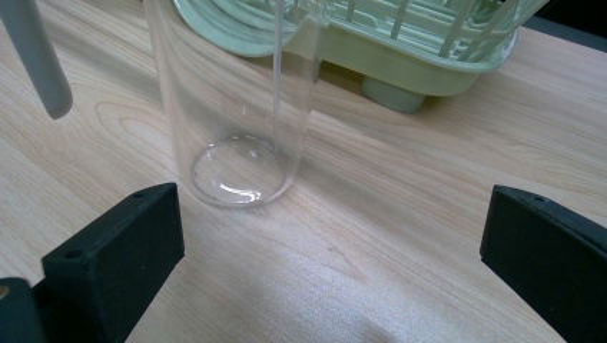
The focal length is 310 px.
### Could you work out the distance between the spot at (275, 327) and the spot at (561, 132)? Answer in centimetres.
Approximately 26.0 centimeters.

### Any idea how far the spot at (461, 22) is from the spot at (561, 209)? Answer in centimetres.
Best guess: 12.8 centimeters.

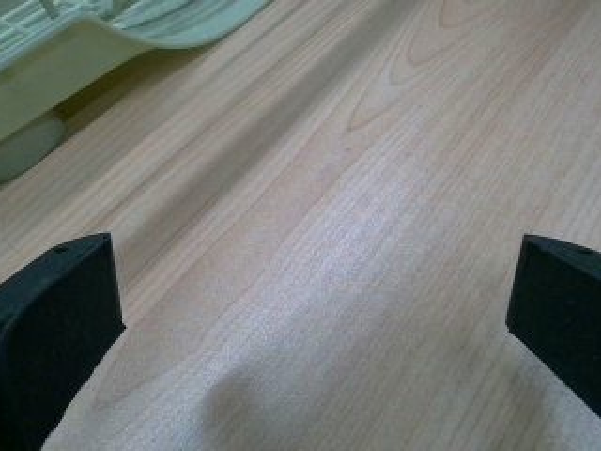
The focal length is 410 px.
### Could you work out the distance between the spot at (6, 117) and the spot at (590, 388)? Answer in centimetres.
Approximately 21.1 centimeters.

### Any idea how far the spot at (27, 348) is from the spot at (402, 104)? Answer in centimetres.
Best guess: 15.3 centimeters.

